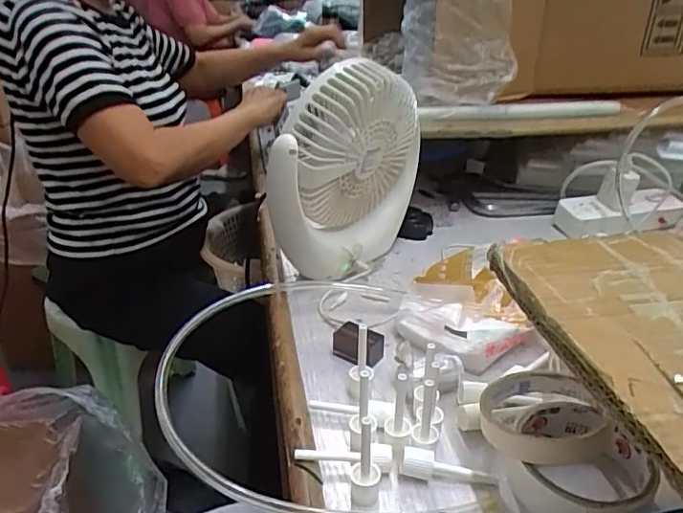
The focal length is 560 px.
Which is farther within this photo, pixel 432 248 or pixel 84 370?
pixel 84 370

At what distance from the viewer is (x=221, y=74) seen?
4.686 ft

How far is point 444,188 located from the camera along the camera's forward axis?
2.619ft

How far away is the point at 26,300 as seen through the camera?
134.3 centimetres

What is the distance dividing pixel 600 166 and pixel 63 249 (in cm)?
78.9

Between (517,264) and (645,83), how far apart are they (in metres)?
0.622

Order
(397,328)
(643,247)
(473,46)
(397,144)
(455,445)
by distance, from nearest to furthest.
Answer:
(643,247) → (455,445) → (397,328) → (397,144) → (473,46)

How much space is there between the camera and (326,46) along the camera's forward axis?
3.418 ft

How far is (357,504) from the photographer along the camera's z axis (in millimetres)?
352

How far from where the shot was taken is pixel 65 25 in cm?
71.3

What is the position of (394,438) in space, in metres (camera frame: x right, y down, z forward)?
(0.036, 0.124, 0.380)

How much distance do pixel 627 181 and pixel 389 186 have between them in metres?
0.279

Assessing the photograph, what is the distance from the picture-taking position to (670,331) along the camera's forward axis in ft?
0.901

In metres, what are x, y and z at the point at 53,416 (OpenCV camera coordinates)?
(-0.408, 0.226, 0.789)

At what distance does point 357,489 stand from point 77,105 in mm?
598

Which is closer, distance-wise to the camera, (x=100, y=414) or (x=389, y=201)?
(x=389, y=201)

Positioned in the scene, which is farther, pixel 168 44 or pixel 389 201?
pixel 168 44

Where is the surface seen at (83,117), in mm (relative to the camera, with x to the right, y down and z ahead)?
(-327, -177, 709)

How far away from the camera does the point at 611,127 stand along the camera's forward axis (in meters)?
0.733

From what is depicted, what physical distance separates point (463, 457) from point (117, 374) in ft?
2.648

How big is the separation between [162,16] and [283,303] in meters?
2.335

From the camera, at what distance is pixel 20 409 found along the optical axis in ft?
2.611

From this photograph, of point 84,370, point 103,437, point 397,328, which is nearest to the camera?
point 397,328
